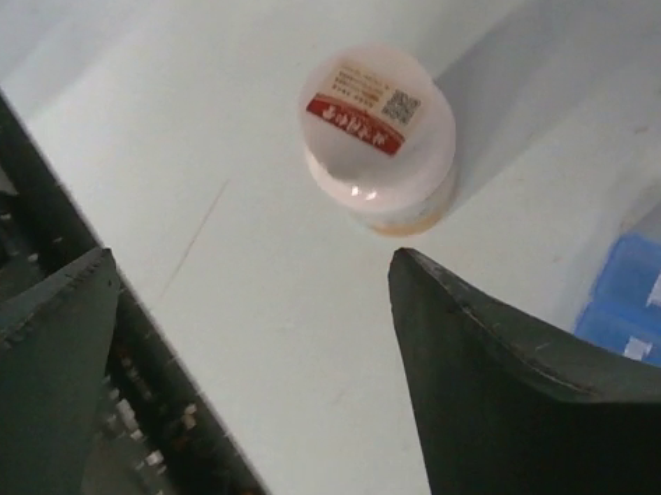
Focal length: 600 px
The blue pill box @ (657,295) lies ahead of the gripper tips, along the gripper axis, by 1.0 inches.
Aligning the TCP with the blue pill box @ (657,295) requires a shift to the right.
